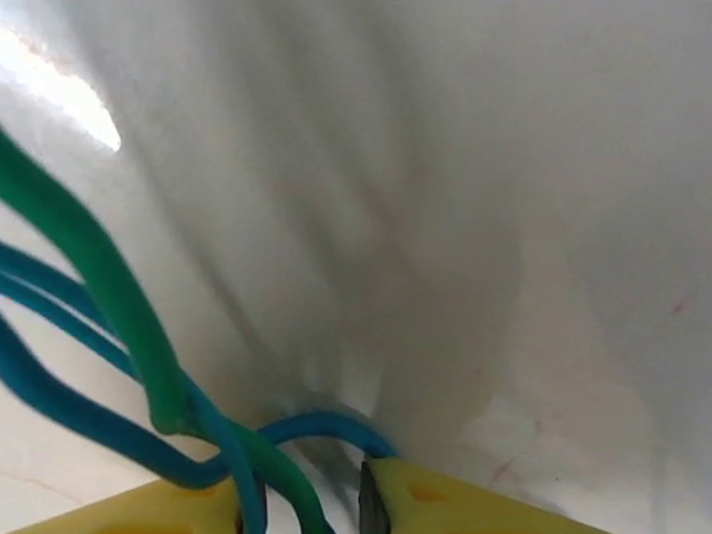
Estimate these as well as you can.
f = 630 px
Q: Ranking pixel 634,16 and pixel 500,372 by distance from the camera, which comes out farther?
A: Pixel 500,372.
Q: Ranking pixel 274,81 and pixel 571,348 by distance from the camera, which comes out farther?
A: Pixel 571,348.
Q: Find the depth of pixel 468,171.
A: Approx. 6.9 centimeters.
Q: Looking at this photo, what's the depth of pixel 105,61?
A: Approx. 6.0 centimeters.
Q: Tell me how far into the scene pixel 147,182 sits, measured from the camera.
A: Approx. 6.8 centimeters.
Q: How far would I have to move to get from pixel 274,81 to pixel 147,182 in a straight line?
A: Approx. 1.8 centimeters.
